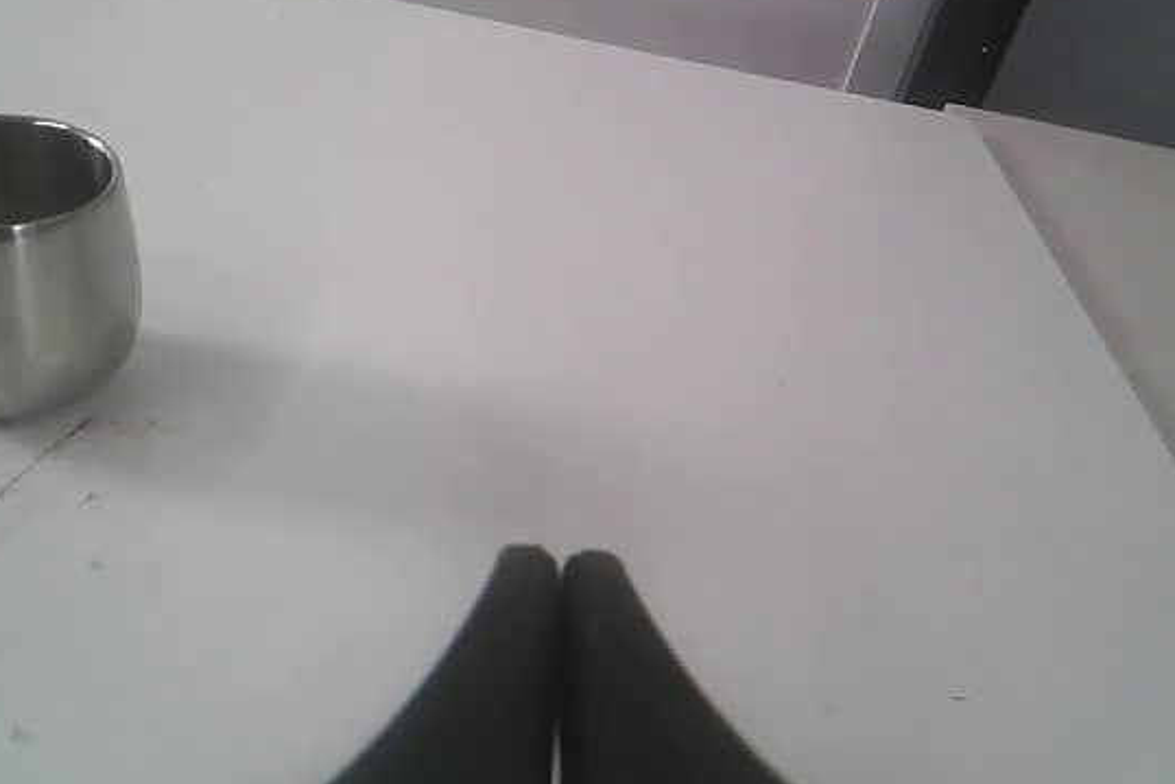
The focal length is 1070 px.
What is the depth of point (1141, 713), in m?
0.343
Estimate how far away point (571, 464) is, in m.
0.395
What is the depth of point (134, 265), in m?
0.366
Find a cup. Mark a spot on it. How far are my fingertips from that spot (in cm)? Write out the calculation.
Where the fingertips would meet: at (555, 622), depth ≈ 12.0 cm
Cup: at (7, 265), depth ≈ 31.8 cm
Forward = object depth − fingertip depth = 31.8 − 12.0 = 19.8 cm
Right of the fingertips ≈ -16.2 cm
Down from the fingertips ≈ -5.3 cm
Straight-line distance = √(forward² + right² + down²) = √(19.8² + (-16.2)² + (-5.3)²) = 26.1 cm
